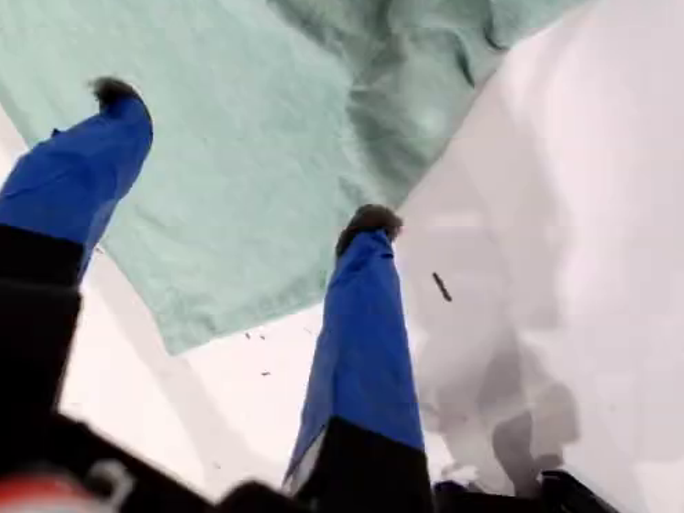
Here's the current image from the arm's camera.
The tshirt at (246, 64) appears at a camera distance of 11 in.
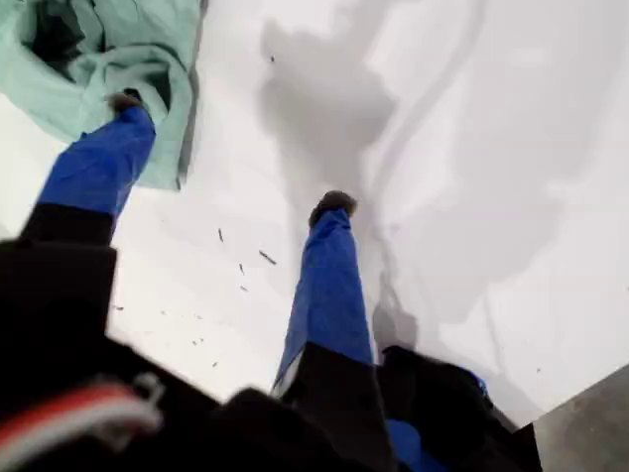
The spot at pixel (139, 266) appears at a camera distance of 16 in.
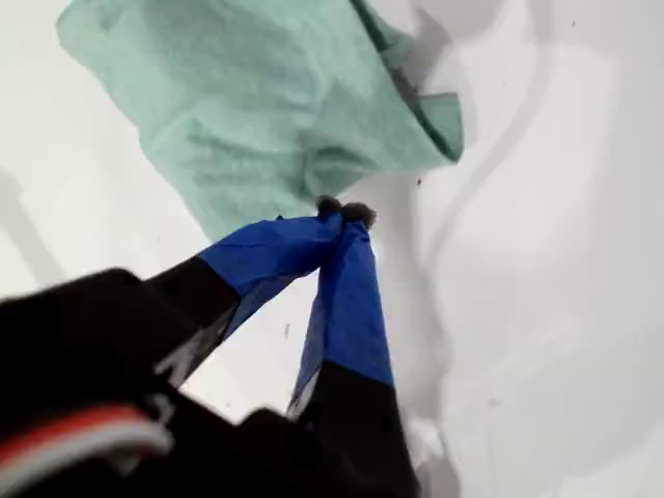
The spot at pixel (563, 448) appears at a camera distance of 13 in.
